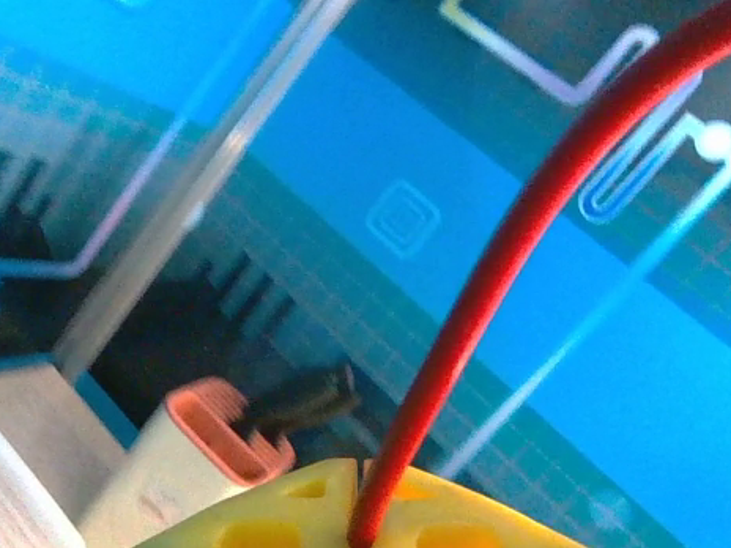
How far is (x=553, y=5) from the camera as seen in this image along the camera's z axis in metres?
0.699

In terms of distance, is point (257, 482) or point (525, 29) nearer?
point (257, 482)

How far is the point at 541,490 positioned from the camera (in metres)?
0.706

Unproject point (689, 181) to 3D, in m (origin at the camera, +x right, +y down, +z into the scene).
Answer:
(0.344, -0.098, 0.655)

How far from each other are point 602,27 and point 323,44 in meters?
0.336

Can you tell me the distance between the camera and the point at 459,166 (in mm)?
736

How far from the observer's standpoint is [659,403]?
666 mm

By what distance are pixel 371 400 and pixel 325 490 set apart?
2.300ft

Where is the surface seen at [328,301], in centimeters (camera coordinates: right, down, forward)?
(-4.8, 3.5, 78.9)

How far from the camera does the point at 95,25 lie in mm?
573

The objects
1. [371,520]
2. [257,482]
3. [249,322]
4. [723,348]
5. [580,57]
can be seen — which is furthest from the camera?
[249,322]

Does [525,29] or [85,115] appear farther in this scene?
[525,29]

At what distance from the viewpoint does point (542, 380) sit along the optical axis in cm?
70.5

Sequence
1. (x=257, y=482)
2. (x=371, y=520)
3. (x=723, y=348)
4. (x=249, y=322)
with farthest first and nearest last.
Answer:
(x=249, y=322)
(x=723, y=348)
(x=257, y=482)
(x=371, y=520)

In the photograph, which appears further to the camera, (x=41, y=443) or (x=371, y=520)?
(x=41, y=443)

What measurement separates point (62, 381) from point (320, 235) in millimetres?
420

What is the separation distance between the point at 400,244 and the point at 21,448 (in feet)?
1.671

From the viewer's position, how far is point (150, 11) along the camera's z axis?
0.610m

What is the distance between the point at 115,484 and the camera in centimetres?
61.9

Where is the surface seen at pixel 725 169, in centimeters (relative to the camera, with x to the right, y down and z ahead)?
(37.7, -11.0, 64.5)

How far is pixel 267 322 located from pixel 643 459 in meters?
0.478

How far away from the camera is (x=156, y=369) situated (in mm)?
872

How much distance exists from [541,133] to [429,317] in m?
0.251
